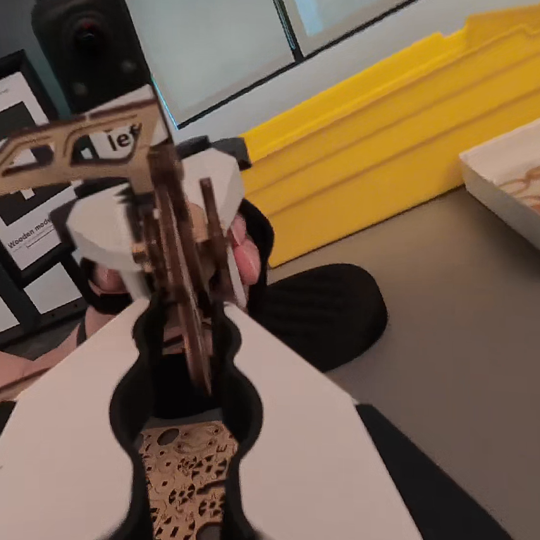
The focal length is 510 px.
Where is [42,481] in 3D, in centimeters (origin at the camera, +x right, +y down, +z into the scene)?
(-3.5, 3.3, 7.0)

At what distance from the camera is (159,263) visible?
0.126 meters

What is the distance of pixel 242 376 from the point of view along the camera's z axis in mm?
99

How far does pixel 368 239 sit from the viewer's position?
473 mm

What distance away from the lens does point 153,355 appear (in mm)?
125

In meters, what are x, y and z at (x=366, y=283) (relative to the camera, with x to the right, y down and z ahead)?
(0.061, 0.013, 0.367)

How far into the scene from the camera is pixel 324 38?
279.9 cm

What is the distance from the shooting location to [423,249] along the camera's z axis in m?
0.415

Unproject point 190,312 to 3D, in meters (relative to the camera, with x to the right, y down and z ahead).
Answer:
(-0.021, 0.011, 0.125)

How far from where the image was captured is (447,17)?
271.3 cm

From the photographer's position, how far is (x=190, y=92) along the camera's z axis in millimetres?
2863

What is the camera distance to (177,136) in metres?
2.903
